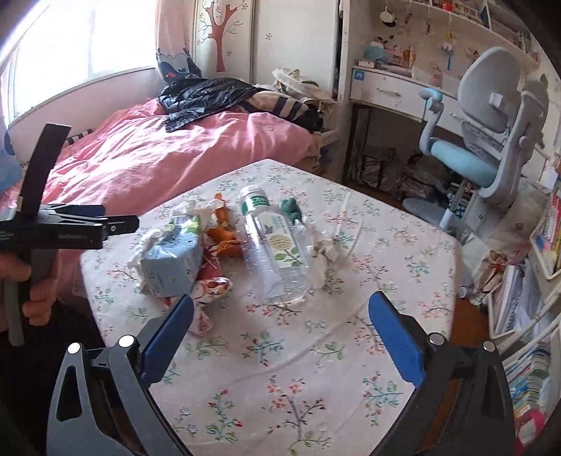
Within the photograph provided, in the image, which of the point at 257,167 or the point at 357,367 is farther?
the point at 257,167

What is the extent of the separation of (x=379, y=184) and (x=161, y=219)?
1.361 metres

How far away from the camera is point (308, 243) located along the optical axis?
23.4 centimetres

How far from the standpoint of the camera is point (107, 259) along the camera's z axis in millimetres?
254

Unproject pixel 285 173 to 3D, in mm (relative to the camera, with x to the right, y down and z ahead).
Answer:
(12, -142, 483)

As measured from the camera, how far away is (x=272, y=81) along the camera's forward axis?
3.631ft

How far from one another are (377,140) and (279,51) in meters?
0.985

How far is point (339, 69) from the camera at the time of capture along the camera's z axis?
0.866 m

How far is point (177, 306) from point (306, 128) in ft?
3.051

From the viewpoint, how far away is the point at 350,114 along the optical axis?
1.064 meters

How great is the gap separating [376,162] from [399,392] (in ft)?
4.573

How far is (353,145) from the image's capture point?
4.130ft

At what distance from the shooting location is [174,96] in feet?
3.234

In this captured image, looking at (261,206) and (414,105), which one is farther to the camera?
(414,105)

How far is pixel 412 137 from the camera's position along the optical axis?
1.253m

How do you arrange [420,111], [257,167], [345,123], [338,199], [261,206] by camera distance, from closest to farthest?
[261,206]
[338,199]
[257,167]
[420,111]
[345,123]

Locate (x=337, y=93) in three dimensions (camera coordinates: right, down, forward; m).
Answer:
(0.303, -0.750, 0.931)
